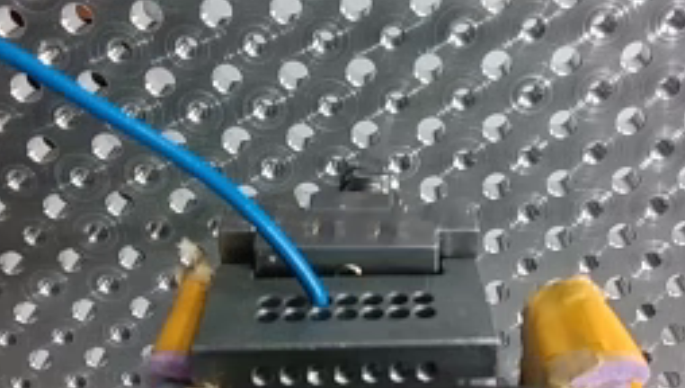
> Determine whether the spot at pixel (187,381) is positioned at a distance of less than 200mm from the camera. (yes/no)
yes
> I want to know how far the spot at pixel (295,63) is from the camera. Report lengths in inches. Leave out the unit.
9.3
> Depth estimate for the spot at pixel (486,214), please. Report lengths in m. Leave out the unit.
0.256
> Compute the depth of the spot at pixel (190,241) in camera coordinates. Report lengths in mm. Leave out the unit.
267
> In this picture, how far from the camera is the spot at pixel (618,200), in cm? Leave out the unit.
25.1
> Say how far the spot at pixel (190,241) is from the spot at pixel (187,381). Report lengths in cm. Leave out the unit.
14.5
